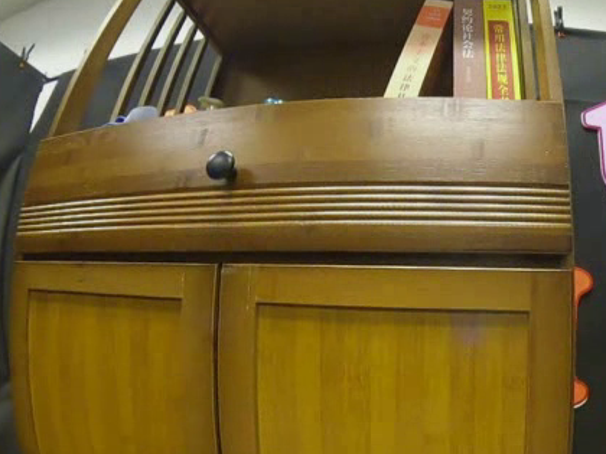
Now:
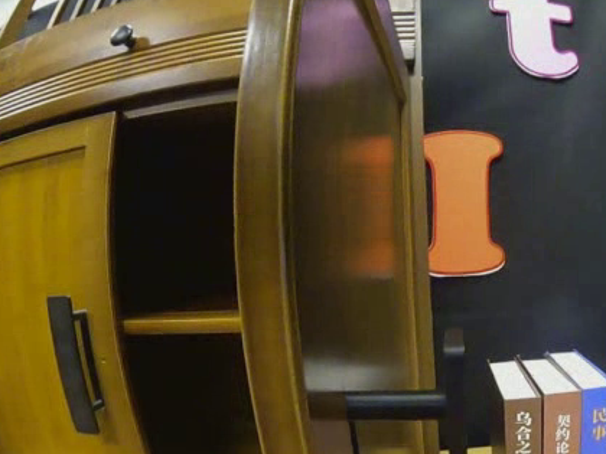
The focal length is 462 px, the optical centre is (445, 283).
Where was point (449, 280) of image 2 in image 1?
hidden
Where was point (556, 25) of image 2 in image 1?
out of view
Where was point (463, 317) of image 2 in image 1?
hidden
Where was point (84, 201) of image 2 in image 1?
[183, 363]
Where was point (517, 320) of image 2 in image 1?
out of view
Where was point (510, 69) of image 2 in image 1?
[601, 195]
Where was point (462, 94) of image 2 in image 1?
hidden
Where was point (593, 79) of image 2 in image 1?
out of view
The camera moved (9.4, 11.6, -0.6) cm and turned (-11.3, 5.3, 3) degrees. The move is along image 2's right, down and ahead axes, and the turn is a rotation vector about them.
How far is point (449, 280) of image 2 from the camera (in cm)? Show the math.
Match in image 1: hidden, so can't triangulate
Depth ≈ 97.2 cm
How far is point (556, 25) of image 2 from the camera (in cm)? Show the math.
Match in image 1: out of view, so can't triangulate
Depth ≈ 94.3 cm
